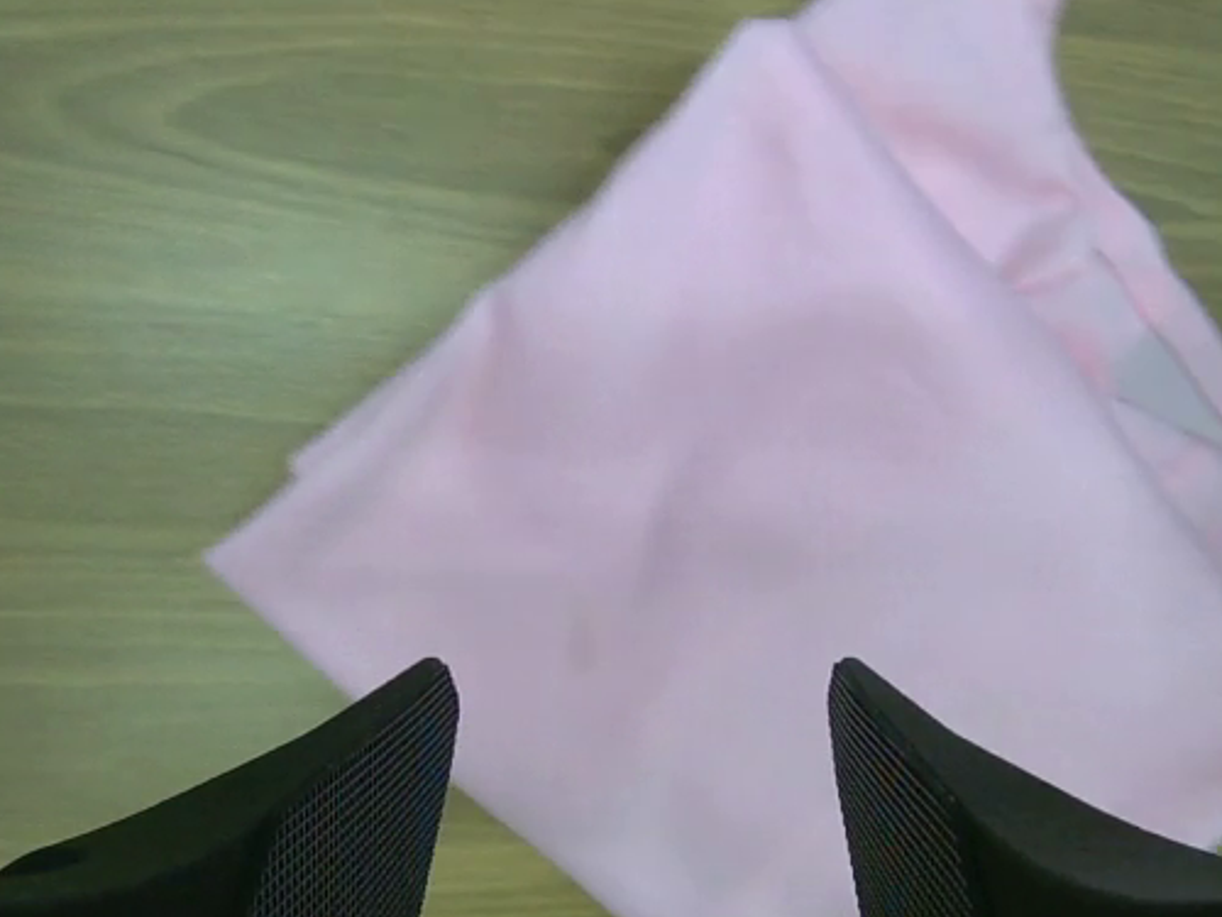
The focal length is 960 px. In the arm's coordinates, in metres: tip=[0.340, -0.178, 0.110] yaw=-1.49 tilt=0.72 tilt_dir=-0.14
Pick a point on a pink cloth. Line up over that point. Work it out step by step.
Pink cloth: pixel (856, 380)
Spot straight below the gripper: (582, 562)
Offset right in the picture ≈ 0.066 m
Offset up in the picture ≈ 0.045 m
Picture right, in the arm's axes = (cos(yaw), sin(yaw)) = (cos(-1.49), sin(-1.49)) = (0.081, -0.997)
Picture up, in the arm's axes = (-sin(yaw), cos(yaw)) = (0.997, 0.081)
Move = offset right × picture right + offset up × picture up = 0.066 × (0.081, -0.997) + 0.045 × (0.997, 0.081) = (0.050, -0.062) m
New position = tip + move = (0.340, -0.178) + (0.050, -0.062) = (0.390, -0.240) m
Distance to move = √(0.050² + (-0.062)²) = 0.080 m
Lined up to begin with (within 0.02 m)? 0.080 ≥ 0.02, so no
